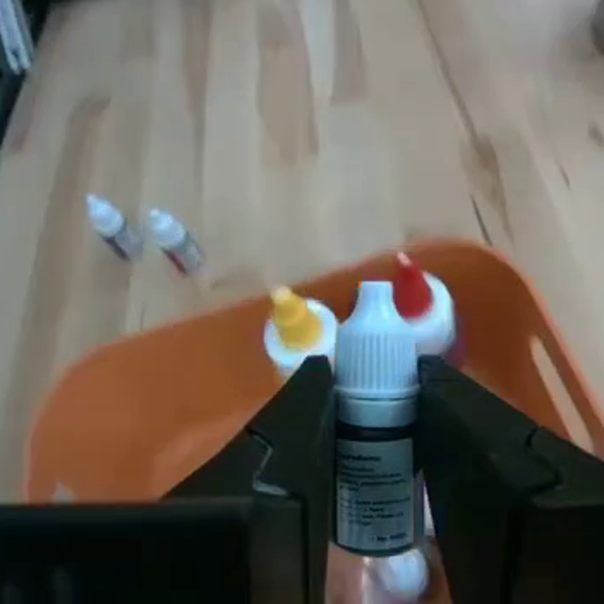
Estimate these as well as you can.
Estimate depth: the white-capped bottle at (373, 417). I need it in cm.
Approximately 9.4 cm.
